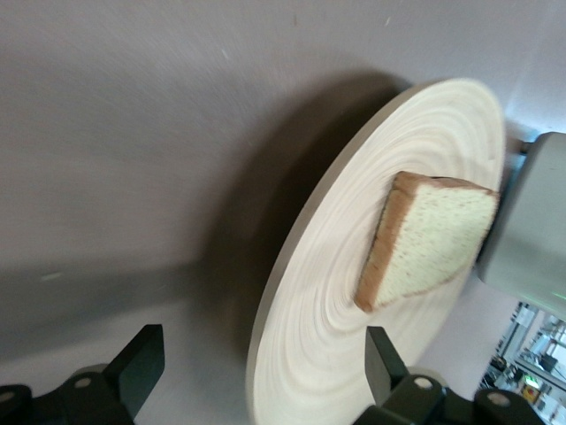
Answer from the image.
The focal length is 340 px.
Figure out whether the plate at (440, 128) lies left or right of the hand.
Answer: right
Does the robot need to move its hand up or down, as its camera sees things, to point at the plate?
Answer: up
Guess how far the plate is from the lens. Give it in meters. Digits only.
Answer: 0.244
